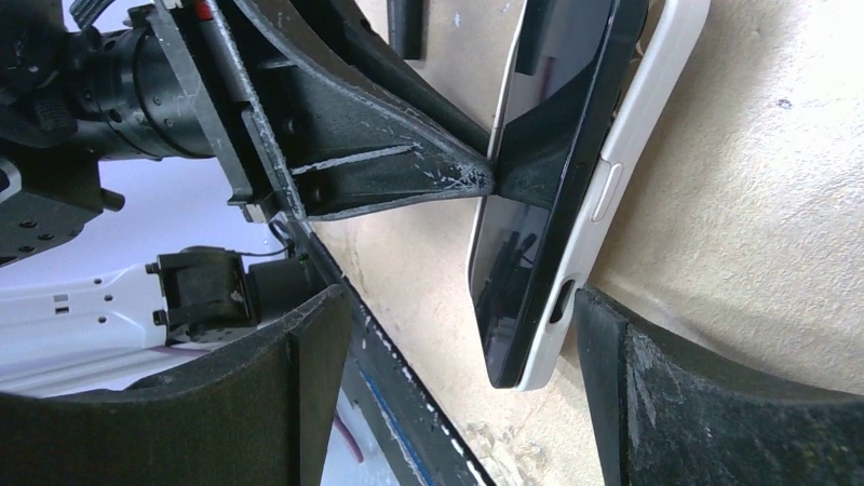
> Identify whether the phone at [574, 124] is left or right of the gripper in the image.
right
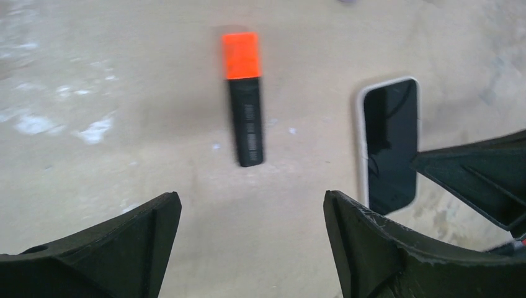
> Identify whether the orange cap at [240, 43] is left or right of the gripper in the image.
left
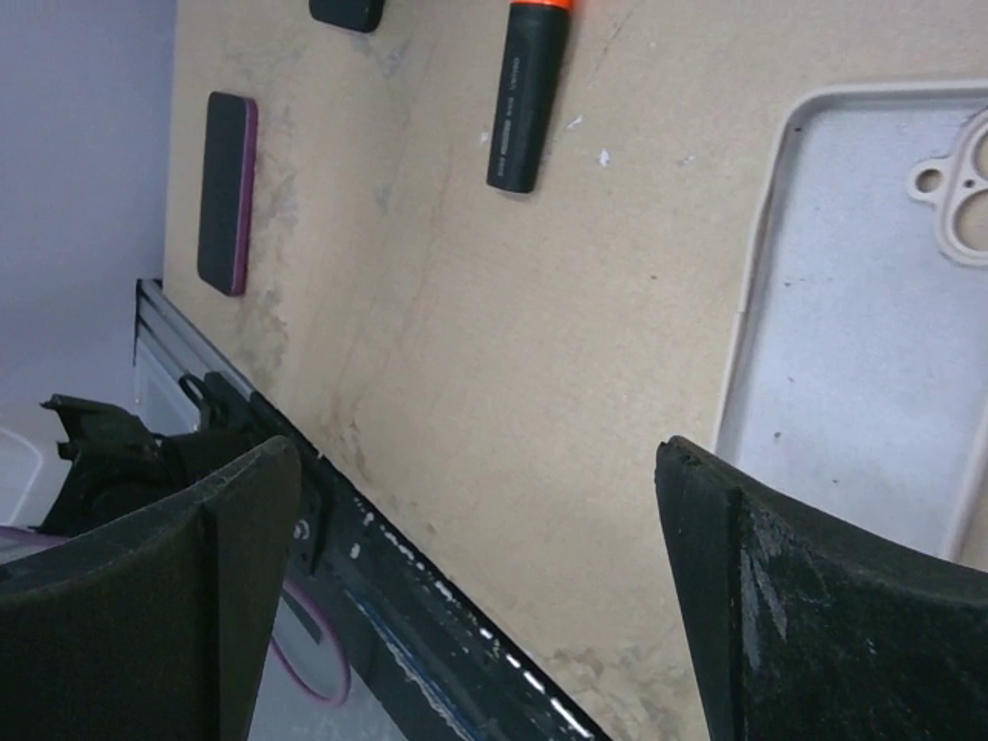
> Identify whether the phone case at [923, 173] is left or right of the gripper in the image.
right
